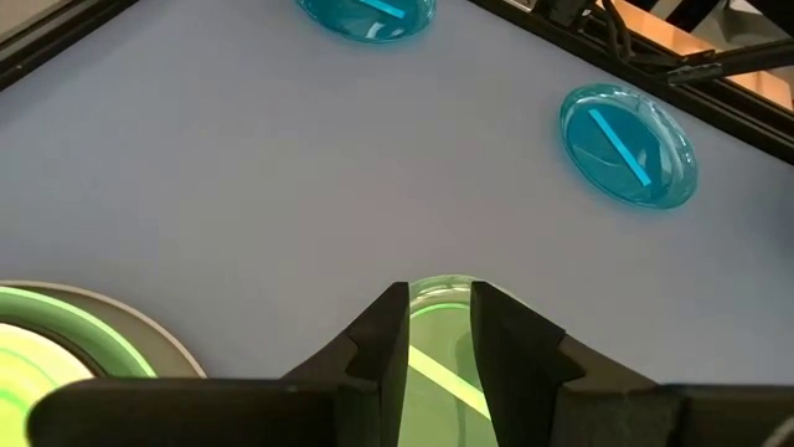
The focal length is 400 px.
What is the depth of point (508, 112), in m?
0.409
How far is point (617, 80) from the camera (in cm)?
47.6
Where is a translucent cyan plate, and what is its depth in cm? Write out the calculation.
Position in the image: (624, 140)
Edge pixels: (570, 93), (687, 200)
Apparent size = sqrt((687 - 570)^2 + (200 - 93)^2) = 159 px
Actual size: about 16.0 cm
Depth = focal length * actual size / apparent size = 400 * 16.0 / 159 = 40.3 cm
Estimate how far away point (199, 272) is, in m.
0.270
